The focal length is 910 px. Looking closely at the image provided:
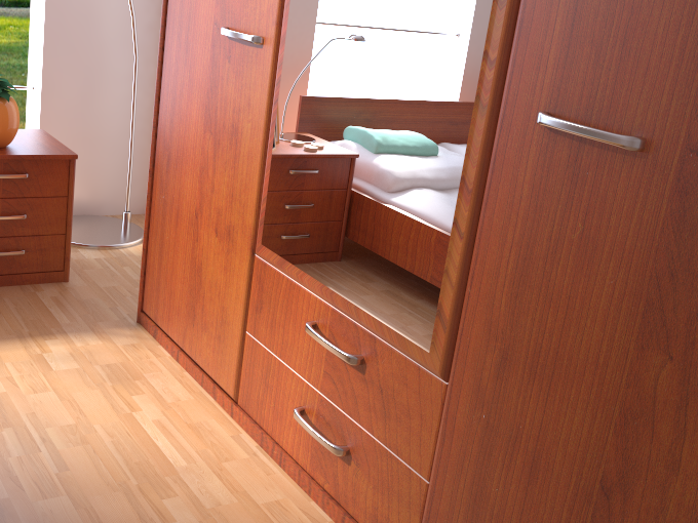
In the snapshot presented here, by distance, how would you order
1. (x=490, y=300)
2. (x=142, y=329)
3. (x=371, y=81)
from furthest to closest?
(x=142, y=329) → (x=371, y=81) → (x=490, y=300)

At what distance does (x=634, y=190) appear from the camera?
1232mm

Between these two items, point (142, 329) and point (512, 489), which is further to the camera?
point (142, 329)

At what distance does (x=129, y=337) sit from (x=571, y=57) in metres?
1.66

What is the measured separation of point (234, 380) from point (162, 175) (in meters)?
0.64

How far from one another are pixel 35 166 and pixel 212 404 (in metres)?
1.00

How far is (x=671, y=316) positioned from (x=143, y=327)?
178 centimetres

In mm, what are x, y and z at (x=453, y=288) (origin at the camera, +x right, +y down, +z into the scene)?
(173, 45, 1537)

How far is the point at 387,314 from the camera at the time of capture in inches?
66.1

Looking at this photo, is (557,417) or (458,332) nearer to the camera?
(557,417)

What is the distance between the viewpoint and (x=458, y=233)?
59.7 inches

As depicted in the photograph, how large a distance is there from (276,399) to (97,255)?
4.55ft

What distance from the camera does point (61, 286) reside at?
286 centimetres

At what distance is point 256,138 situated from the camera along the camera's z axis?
204cm

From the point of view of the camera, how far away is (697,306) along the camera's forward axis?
1.17m

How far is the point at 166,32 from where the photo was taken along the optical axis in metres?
2.40

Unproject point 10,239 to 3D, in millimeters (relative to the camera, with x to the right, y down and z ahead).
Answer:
(-1048, -67, 2754)

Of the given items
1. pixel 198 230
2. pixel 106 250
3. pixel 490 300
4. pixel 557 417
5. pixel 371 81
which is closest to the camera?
pixel 557 417

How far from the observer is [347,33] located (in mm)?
1722

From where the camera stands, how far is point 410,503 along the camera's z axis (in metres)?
1.68

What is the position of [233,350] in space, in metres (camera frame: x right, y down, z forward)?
(-0.28, 0.21, 2.19)

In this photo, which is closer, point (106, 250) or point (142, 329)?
point (142, 329)

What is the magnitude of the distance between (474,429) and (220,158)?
3.27 ft
